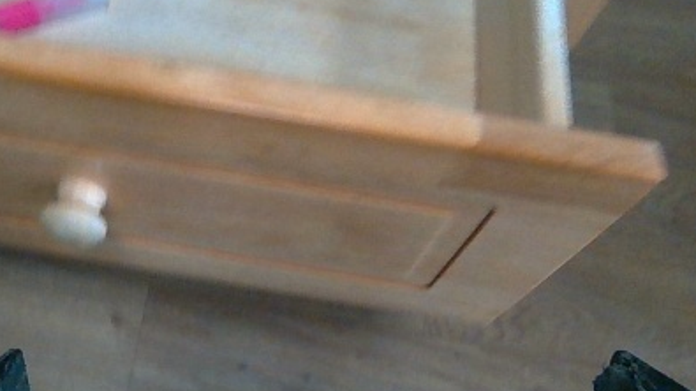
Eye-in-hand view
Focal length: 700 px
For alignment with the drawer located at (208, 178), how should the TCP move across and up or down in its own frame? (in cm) left by 2.1, then down by 4.2
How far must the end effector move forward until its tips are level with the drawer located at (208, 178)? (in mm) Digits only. 140
